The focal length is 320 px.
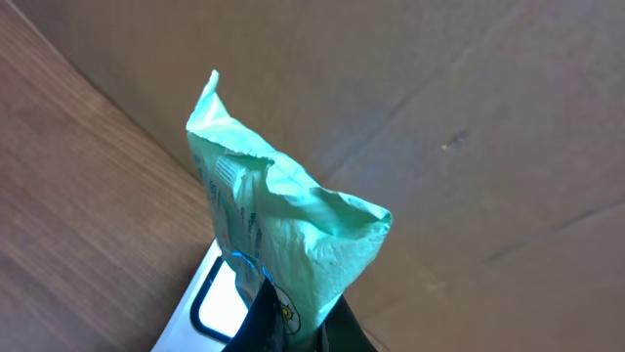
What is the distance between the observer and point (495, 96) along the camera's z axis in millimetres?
205

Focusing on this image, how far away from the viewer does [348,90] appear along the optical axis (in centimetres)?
25.0

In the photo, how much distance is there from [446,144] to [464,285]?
0.135 meters

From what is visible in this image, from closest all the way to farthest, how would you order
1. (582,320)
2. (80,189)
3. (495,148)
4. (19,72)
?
1. (495,148)
2. (582,320)
3. (80,189)
4. (19,72)

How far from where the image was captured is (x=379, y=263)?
31.4cm

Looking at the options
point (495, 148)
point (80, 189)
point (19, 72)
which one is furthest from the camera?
point (19, 72)

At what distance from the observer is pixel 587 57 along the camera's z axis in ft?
0.580

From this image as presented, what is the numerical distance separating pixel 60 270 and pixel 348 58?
27.5 centimetres

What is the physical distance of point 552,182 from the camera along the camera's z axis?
8.34 inches

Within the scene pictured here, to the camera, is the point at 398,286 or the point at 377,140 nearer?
the point at 377,140

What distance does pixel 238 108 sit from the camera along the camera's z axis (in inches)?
12.14

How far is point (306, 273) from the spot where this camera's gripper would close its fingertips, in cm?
2.7

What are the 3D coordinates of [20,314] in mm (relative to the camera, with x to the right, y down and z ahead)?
(-200, 96, 217)

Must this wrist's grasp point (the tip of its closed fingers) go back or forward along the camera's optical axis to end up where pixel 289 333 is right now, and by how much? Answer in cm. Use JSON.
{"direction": "back", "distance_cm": 1.8}

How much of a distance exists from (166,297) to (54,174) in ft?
0.489

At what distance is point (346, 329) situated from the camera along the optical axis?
0.206 ft

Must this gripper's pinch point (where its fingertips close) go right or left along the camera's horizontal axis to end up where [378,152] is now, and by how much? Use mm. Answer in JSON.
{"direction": "right", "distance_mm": 57}

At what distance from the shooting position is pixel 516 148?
0.213 meters

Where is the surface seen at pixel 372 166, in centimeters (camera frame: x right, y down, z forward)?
(5.3, -0.7, 27.0)

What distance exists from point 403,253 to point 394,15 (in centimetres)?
20.2

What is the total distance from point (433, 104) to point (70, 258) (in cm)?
30.3

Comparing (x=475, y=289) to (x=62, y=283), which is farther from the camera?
(x=475, y=289)

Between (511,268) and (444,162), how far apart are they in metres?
0.104

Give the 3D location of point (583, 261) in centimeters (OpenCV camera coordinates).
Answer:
(19.7, 6.3, 22.6)

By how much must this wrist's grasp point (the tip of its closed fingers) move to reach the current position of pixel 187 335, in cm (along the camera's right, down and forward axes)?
(-8.0, 7.0, 11.0)

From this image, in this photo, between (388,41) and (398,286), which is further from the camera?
(398,286)

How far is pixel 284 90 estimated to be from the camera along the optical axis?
0.277 metres
